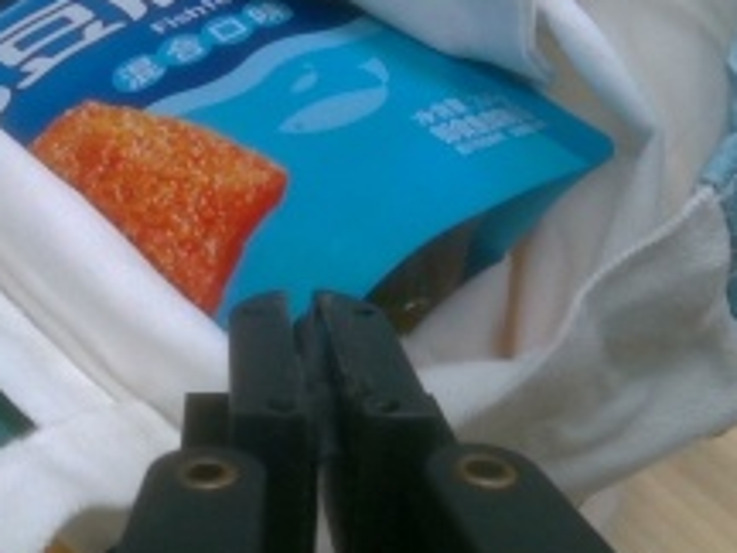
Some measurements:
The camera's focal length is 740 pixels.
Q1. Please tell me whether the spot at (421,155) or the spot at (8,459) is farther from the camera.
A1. the spot at (421,155)

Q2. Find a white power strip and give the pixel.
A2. not found

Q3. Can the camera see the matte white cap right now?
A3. no

